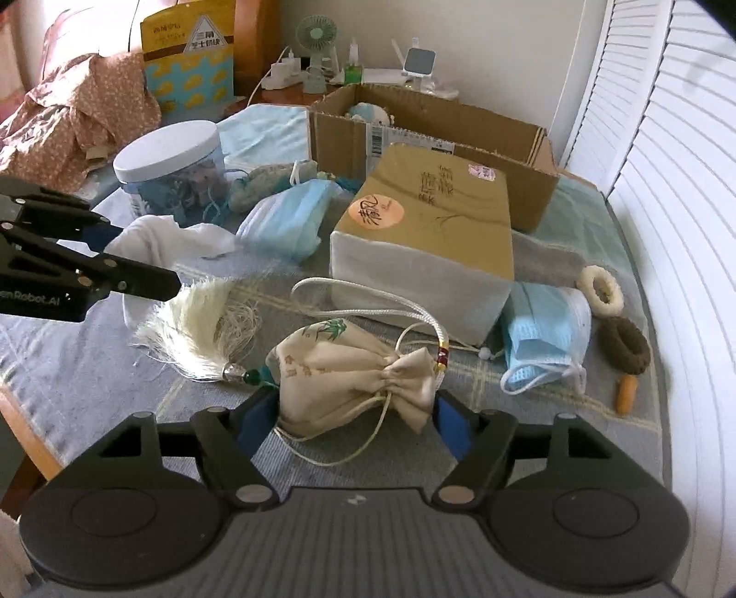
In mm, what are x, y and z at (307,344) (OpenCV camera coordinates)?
(-19, 11, 133)

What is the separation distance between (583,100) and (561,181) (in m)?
0.564

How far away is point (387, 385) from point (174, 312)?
0.134m

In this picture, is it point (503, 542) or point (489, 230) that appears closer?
point (503, 542)

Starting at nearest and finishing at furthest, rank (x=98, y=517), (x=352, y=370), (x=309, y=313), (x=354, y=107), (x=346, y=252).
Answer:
(x=98, y=517), (x=352, y=370), (x=346, y=252), (x=309, y=313), (x=354, y=107)

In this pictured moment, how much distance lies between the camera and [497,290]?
6.33 inches

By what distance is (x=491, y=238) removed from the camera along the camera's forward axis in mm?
171

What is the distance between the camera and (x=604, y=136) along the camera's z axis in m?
0.487

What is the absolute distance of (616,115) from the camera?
1.388ft

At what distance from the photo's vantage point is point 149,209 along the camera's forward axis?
237 millimetres

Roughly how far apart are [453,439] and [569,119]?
0.982m

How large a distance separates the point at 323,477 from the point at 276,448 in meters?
0.027

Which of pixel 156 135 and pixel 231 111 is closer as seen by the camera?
pixel 156 135

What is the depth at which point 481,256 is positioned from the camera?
0.162 meters

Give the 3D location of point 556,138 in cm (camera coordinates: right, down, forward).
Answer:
(56.2, -49.9, 74.7)

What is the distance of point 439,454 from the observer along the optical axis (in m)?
0.156

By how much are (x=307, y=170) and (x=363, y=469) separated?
215 mm

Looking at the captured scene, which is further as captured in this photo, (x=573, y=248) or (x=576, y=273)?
(x=573, y=248)

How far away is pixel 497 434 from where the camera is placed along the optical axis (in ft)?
0.258

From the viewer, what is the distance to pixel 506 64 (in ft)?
2.198

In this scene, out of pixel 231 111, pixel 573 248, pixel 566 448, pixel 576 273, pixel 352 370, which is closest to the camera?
pixel 566 448

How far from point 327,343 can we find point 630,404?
7.71 inches

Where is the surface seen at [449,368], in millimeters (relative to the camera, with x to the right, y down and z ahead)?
(54, 30, 190)
